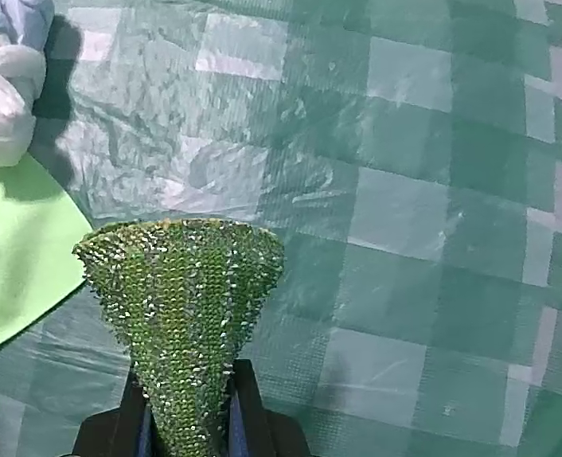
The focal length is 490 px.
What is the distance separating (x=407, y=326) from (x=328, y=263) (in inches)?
1.43

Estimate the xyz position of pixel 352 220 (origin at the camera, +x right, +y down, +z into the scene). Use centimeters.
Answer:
(2.6, -0.3, 17.8)

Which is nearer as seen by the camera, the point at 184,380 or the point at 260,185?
the point at 184,380

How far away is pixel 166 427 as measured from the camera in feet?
0.305

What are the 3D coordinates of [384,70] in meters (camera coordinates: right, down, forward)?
(0.044, -0.064, 0.192)

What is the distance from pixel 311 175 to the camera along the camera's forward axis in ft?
0.597

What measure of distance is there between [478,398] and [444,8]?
0.162 m

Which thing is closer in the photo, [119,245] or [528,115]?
[119,245]

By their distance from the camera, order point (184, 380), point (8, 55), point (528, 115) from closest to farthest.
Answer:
point (184, 380) < point (8, 55) < point (528, 115)

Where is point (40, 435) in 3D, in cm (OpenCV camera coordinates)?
(-9.0, 8.0, 16.0)

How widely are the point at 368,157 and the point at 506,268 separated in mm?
68

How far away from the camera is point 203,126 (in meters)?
0.187

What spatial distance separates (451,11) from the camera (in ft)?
0.651

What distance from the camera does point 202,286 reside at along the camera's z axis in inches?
3.85

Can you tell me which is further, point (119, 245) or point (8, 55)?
point (8, 55)

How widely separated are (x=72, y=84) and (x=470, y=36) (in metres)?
0.176

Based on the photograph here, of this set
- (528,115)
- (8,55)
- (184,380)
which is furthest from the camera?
(528,115)

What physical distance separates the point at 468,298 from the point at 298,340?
0.065 metres

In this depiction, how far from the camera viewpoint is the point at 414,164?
0.182 metres

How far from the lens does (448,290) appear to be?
0.171m

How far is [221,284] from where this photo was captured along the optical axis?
3.92 inches

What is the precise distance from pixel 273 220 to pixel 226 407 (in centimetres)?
9.0

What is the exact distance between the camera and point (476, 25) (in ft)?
0.646
